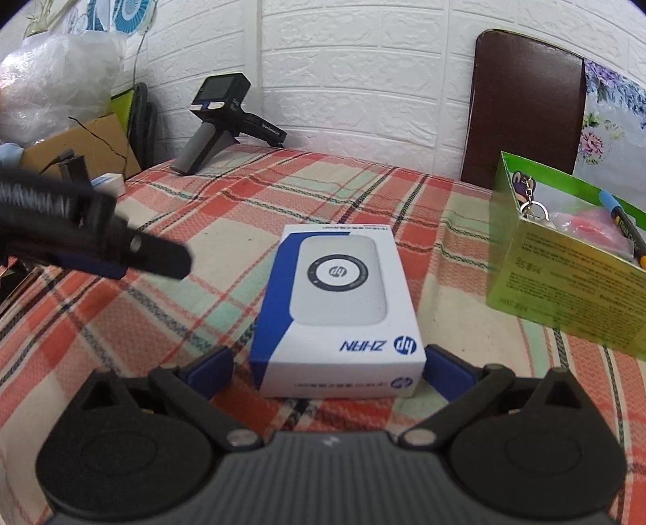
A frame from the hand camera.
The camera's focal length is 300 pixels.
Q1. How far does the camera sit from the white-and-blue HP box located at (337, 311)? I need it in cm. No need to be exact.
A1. 14 centimeters

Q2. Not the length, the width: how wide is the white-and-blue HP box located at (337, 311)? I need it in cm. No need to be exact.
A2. 7 centimeters

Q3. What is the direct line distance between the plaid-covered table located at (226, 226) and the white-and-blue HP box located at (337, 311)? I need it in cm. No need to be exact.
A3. 17 centimeters

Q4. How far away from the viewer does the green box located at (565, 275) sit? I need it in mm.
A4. 142 millimeters

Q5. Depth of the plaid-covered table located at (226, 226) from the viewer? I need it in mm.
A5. 259 millimeters

